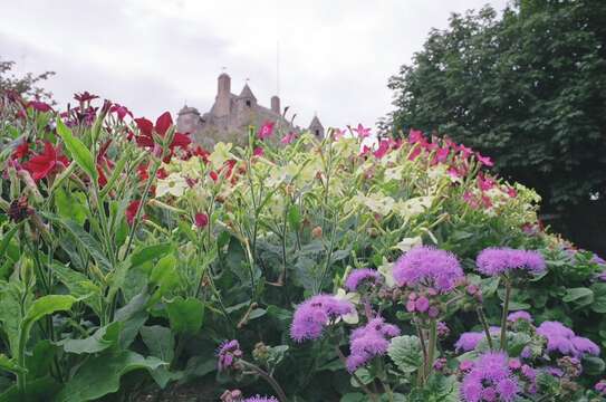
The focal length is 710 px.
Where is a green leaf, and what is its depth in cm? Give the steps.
Pixel: (83, 239)
Endpoints: (42, 213), (111, 265)
Size in the image = √((111 − 42)² + (265 − 213)²) = 86 px
Real size ≈ 8.7 cm
Distance from the camera = focal length × real size ÷ size in the image = 710 × 8.7 ÷ 86 = 71.8 cm
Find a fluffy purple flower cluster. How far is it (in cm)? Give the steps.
Pixel: (427, 269)
Endpoints: (394, 266), (462, 271)
Size in the image = √((462 − 394)² + (271 − 266)²) = 68 px
Real size ≈ 6.7 cm
Distance from the camera = focal length × real size ÷ size in the image = 710 × 6.7 ÷ 68 = 70.0 cm
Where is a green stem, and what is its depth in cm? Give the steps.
Pixel: (506, 314)
Endpoints: (502, 350), (508, 278)
Size in the image = √((508 − 502)² + (350 − 278)²) = 72 px
Real size ≈ 7.6 cm
Distance from the camera = focal length × real size ÷ size in the image = 710 × 7.6 ÷ 72 = 74.9 cm
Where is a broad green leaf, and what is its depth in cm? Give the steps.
Pixel: (77, 150)
Endpoints: (57, 118), (96, 180)
Size in the image = √((96 − 57)² + (180 − 118)²) = 73 px
Real size ≈ 7.2 cm
Distance from the camera = focal length × real size ÷ size in the image = 710 × 7.2 ÷ 73 = 70.0 cm
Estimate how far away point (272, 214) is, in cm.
96.4
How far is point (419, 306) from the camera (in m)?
0.659
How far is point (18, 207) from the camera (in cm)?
65.7
